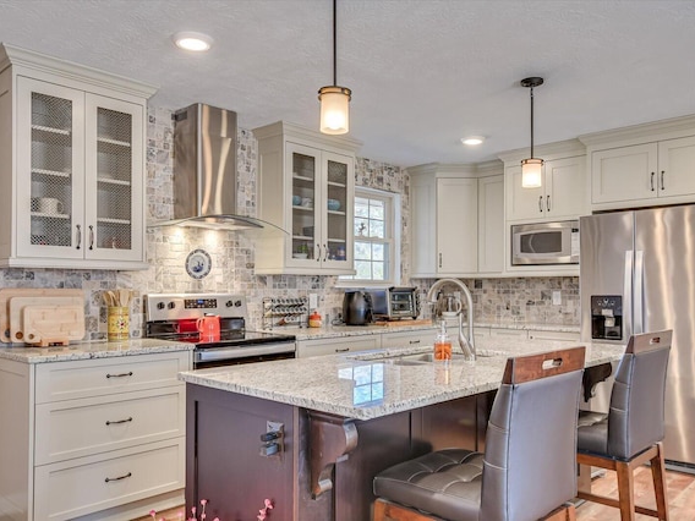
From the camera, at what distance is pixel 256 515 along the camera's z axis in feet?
6.37

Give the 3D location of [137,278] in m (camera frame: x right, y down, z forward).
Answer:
(-1.28, 0.11, 3.69)

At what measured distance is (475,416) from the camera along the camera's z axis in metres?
2.55

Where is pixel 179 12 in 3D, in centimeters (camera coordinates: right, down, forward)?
(-70, -103, 249)

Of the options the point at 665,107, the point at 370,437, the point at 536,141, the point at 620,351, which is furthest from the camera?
the point at 536,141

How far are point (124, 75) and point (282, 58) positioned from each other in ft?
3.00

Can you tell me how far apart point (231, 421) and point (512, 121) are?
293 cm

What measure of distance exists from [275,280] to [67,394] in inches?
75.5

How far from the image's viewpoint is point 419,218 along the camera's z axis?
5604 millimetres

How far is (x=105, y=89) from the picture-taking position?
3262 mm

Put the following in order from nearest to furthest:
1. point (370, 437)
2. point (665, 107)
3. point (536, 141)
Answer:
1. point (370, 437)
2. point (665, 107)
3. point (536, 141)

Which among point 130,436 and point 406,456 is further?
point 130,436

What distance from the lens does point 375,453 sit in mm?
2076

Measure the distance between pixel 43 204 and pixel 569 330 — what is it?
366 centimetres

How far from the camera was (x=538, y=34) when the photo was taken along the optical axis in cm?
264

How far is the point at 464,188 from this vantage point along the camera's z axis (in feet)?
17.9

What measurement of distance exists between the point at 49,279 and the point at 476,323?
349 cm

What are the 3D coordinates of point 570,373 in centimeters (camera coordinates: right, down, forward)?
(68, 34, 178)

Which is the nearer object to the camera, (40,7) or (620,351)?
(40,7)

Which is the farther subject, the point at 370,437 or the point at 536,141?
the point at 536,141

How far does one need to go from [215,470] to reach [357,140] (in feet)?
10.0

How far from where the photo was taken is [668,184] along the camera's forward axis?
3966 millimetres

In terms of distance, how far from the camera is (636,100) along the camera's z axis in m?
3.55
